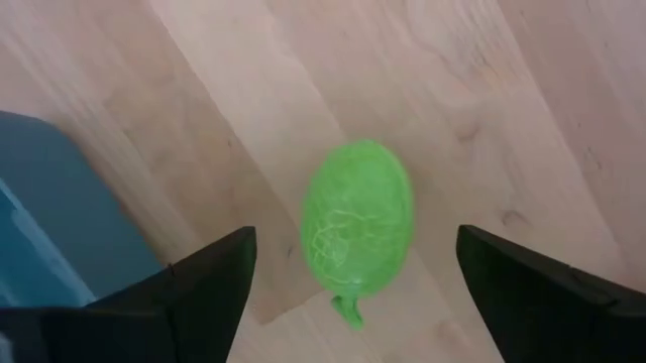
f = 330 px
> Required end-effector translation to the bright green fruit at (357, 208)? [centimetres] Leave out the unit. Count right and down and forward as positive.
[+0.2, -0.3, +1.9]
